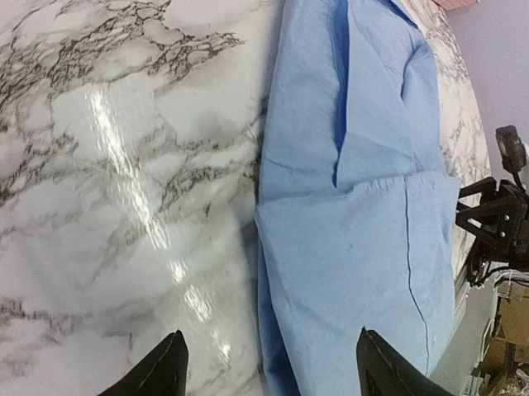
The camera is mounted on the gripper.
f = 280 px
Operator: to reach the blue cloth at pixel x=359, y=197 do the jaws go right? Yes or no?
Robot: yes
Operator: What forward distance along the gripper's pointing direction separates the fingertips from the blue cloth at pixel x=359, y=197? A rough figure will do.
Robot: Close to 11 cm.
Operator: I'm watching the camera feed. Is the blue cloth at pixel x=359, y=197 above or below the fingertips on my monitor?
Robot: The blue cloth at pixel x=359, y=197 appears above the fingertips in the image.
